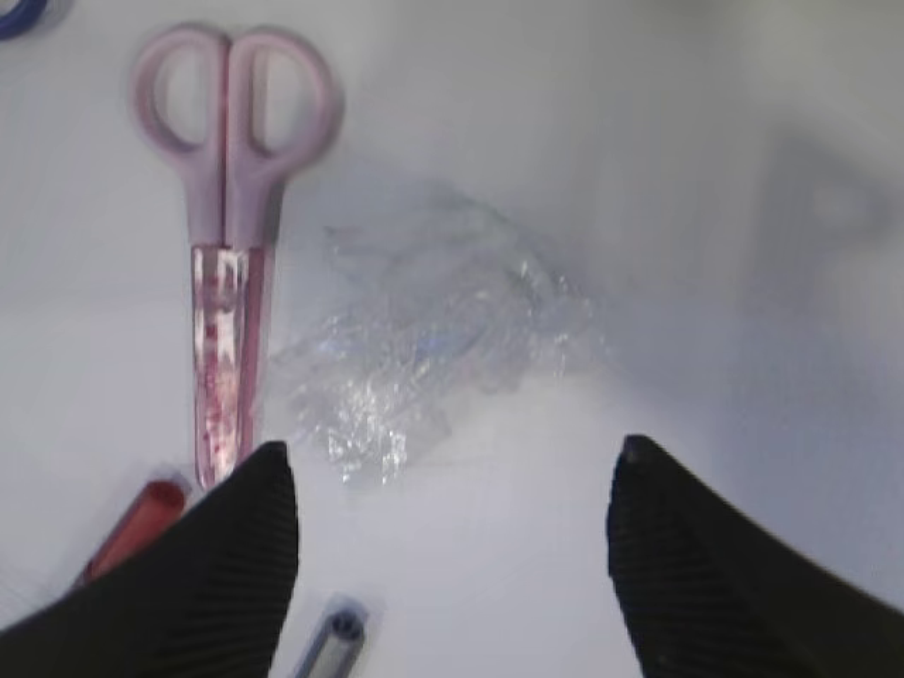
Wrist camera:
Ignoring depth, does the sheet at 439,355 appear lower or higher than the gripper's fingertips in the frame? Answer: Higher.
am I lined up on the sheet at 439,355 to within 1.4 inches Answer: Yes.
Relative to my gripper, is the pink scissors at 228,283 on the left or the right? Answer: Left.
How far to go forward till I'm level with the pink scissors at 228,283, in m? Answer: 0.07 meters.
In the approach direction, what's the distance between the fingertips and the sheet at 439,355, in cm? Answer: 7 centimeters.
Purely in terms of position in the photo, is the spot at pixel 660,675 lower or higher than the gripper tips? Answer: Lower.
